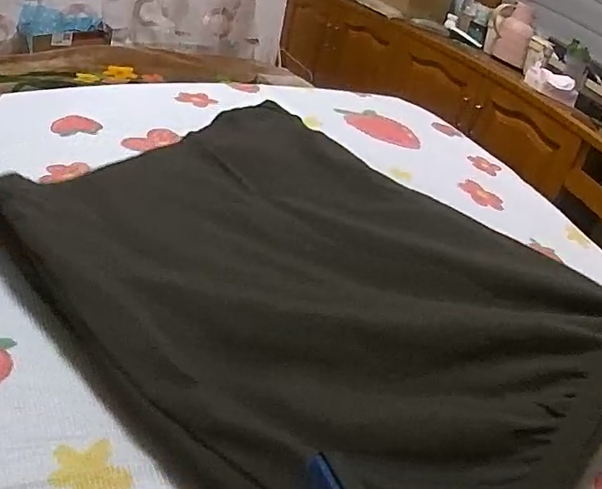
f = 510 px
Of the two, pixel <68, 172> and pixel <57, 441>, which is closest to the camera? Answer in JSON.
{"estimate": "pixel <57, 441>"}
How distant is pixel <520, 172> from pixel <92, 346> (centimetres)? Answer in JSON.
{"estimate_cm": 148.5}
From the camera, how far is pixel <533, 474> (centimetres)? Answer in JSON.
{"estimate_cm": 17.0}
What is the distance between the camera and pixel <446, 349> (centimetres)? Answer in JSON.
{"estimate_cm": 20.4}
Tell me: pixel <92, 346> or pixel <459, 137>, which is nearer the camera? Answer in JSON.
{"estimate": "pixel <92, 346>"}
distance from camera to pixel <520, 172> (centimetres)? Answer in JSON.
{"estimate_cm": 143.1}
